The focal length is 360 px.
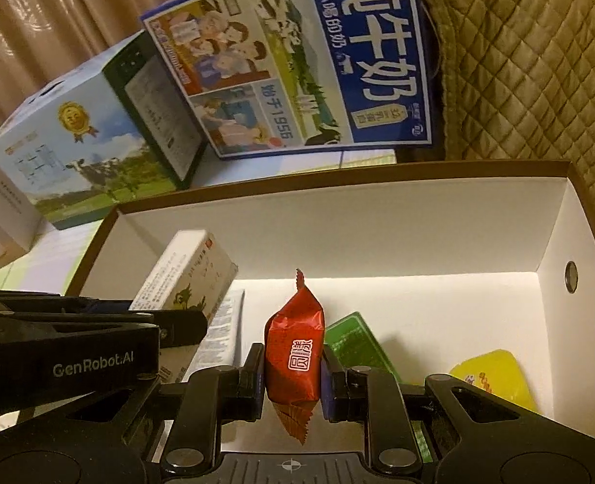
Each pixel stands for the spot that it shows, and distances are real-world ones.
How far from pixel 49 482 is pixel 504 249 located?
28.0 centimetres

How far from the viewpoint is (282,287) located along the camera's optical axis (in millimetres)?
319

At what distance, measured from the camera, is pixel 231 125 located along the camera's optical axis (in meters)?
0.42

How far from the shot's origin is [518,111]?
35.9 centimetres

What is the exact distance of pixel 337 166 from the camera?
407mm

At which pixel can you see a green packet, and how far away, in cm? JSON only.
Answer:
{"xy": [357, 343], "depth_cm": 20.5}

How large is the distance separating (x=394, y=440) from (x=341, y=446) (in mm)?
190

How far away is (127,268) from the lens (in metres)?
0.29

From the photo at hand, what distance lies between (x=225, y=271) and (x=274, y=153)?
10.39 inches

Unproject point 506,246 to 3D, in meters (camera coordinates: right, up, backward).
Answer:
(0.153, -0.001, -0.235)

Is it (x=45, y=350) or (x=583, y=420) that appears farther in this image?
(x=583, y=420)

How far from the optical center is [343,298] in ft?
0.97

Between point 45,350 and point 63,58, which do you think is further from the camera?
point 63,58

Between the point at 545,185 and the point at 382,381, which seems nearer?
the point at 382,381

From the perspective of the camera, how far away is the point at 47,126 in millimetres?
356

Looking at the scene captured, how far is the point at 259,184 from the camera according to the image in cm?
23.7

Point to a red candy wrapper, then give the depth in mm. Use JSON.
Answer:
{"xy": [295, 358], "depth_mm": 125}

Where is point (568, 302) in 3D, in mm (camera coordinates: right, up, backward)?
(175, -36, -184)

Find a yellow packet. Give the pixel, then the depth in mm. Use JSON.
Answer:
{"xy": [492, 375], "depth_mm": 191}

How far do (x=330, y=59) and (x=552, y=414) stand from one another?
0.36m
